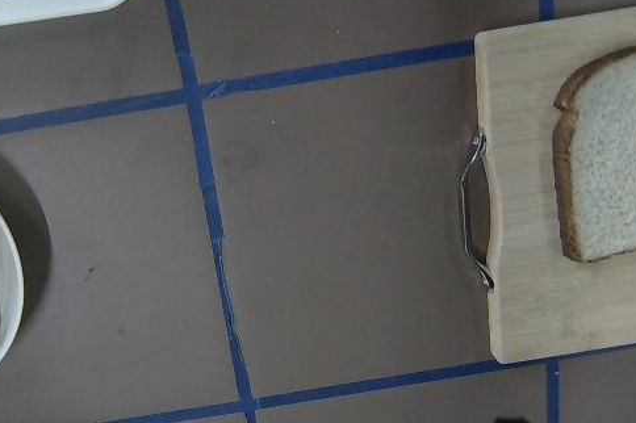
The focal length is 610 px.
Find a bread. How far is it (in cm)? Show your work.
Location: (615, 129)
Edge pixels: (613, 53), (613, 254)
Size in pixels = 254 - 53 = 201 px
Actual size ≈ 13.4 cm
Depth = focal length × actual size / size in pixels = 610 × 13.4 / 201 = 40.7 cm
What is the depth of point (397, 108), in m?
0.41
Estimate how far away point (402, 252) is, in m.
0.44
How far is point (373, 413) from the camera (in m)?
0.48
